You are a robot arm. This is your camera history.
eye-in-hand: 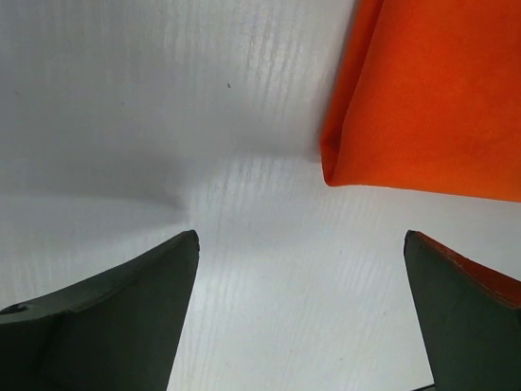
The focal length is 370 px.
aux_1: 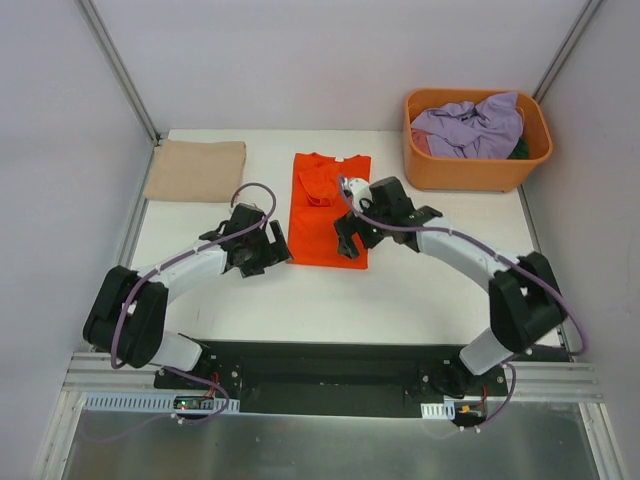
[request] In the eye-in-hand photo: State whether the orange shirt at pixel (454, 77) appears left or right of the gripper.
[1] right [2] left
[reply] [1]
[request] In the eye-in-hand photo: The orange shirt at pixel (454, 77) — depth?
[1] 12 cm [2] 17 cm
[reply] [2]
